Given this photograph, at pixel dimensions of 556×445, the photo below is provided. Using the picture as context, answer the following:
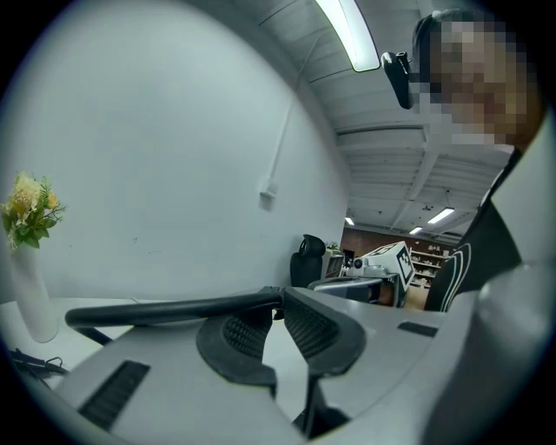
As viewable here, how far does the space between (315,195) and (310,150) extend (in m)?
0.407

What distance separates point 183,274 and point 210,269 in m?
0.118

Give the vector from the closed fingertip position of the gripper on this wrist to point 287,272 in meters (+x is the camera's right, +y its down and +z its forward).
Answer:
(0.067, 0.338, 0.876)

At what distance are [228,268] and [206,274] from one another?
11.0 centimetres

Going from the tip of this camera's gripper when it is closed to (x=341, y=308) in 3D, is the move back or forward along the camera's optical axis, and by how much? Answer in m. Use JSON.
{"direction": "back", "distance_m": 0.048}

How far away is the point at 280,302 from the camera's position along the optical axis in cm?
10.0

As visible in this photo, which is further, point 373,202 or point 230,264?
point 373,202

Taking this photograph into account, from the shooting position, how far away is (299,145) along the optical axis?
2.963 feet

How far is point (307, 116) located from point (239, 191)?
3.183 ft

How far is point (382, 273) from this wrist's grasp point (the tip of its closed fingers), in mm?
166

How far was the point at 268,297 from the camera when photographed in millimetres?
93

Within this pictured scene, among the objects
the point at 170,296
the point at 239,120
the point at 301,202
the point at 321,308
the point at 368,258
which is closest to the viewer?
the point at 321,308

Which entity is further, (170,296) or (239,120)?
(239,120)

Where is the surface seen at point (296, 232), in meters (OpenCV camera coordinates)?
(0.142, 0.077, 1.008)

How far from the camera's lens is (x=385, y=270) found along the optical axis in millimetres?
167

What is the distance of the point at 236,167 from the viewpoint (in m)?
0.568

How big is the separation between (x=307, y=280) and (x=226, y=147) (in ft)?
3.186

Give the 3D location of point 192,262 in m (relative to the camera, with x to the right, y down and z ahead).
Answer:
(-0.352, 0.166, 0.469)

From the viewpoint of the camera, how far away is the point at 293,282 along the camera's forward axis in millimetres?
783

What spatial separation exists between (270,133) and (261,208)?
17.78 inches

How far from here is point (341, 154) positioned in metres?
1.711

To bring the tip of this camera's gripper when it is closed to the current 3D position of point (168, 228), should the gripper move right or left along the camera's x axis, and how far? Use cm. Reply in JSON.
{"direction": "left", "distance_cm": 40.5}

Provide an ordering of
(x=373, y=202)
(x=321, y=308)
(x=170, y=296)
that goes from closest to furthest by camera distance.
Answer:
(x=321, y=308) < (x=170, y=296) < (x=373, y=202)

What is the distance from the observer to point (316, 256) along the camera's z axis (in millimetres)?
1050

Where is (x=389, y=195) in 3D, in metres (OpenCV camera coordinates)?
(2.518, -0.603, 2.416)

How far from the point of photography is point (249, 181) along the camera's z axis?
0.633 metres

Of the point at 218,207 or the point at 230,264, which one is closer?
the point at 218,207
